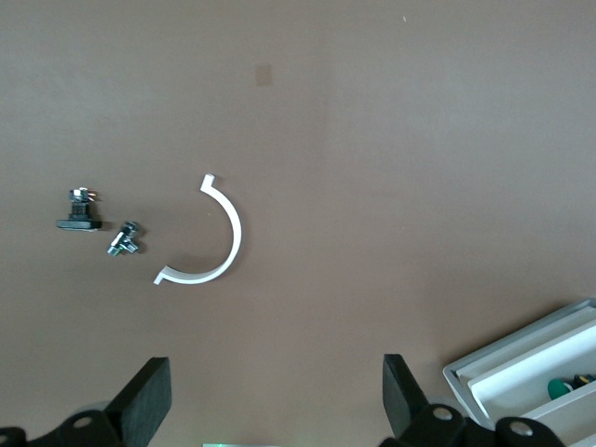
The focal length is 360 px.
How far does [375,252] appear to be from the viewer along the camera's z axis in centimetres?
58.6

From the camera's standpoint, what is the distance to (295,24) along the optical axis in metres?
0.514

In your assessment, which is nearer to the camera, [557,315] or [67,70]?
[67,70]

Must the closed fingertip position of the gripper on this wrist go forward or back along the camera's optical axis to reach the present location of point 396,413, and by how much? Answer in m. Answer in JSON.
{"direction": "back", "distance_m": 0.035}

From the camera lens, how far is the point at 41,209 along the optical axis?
0.569m

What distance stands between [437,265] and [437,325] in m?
0.107

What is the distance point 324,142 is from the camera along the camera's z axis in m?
0.549

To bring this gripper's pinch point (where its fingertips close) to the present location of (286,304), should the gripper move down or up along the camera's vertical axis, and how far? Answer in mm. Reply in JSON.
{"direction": "down", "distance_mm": 67}

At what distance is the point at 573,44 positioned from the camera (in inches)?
20.37

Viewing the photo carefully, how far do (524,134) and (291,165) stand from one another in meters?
0.358

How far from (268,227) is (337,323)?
0.201m

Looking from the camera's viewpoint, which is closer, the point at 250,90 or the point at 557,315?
the point at 250,90

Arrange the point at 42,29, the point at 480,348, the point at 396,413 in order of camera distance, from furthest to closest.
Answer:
1. the point at 480,348
2. the point at 42,29
3. the point at 396,413

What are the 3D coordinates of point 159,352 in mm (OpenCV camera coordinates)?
(-245, 217, 623)

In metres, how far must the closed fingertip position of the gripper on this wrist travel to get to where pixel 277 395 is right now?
0.533

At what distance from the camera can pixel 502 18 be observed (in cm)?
51.1

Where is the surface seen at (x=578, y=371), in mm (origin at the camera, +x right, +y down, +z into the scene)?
(410, 212, 529)

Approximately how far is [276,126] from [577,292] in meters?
0.568

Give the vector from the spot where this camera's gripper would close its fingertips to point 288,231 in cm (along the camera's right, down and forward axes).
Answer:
(-1.0, -5.6, 41.4)

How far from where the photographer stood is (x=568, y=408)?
460 millimetres

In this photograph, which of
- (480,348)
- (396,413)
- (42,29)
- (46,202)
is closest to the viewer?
(396,413)

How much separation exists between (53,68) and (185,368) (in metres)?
0.517

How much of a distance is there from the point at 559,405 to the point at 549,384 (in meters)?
0.080

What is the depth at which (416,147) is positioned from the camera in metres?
0.550

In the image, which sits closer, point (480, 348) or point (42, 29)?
point (42, 29)

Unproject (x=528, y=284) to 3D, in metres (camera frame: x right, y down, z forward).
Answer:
(0.379, 0.095, 0.597)

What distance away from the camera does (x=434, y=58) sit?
52.3 cm
